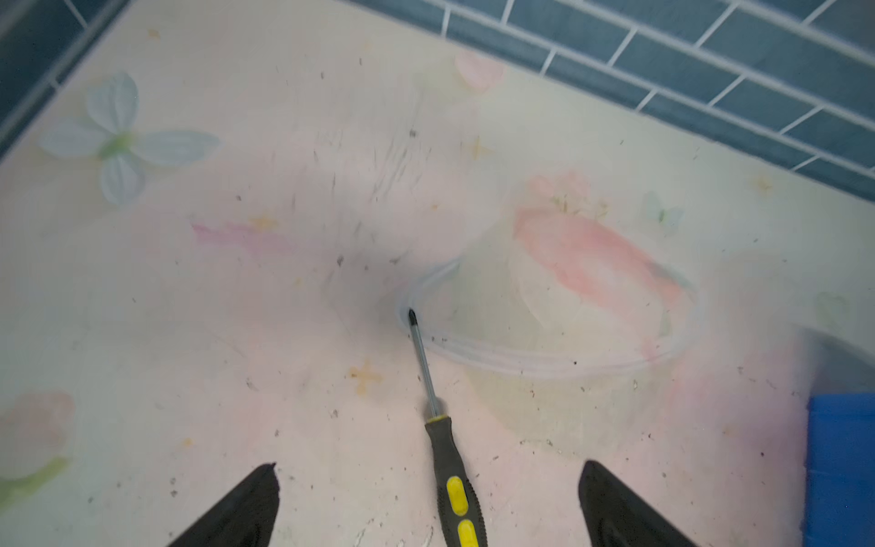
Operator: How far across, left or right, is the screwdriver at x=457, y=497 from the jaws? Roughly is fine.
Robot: 2 cm right, roughly.
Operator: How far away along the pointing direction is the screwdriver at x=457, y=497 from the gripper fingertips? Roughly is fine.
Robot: Close to 5 cm.
